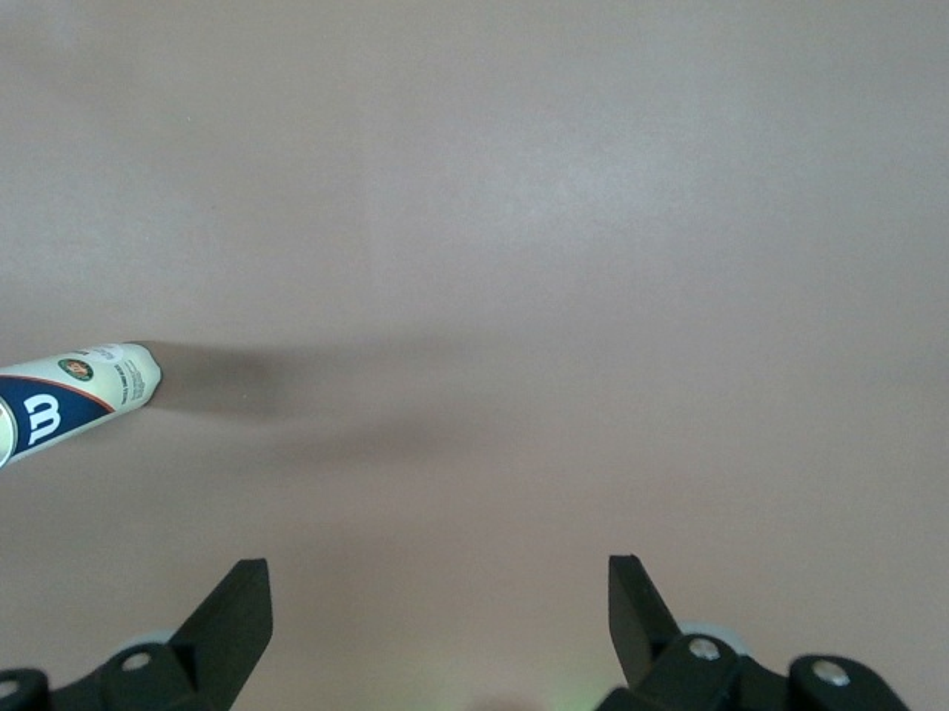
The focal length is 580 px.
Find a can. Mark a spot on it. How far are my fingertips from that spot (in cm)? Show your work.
Where the fingertips would meet: pixel (440, 566), depth ≈ 16.4 cm
Can: pixel (57, 396), depth ≈ 46.4 cm
Ahead = object depth - fingertip depth = 46.4 - 16.4 = 30.0 cm
Right of the fingertips ≈ -33.3 cm
Down from the fingertips ≈ -2.8 cm
Straight-line distance = √(ahead² + right² + down²) = √(30.0² + (-33.3)² + (-2.8)²) = 44.9 cm
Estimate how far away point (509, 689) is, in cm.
69.2
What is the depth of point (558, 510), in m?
0.648
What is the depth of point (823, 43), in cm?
55.5
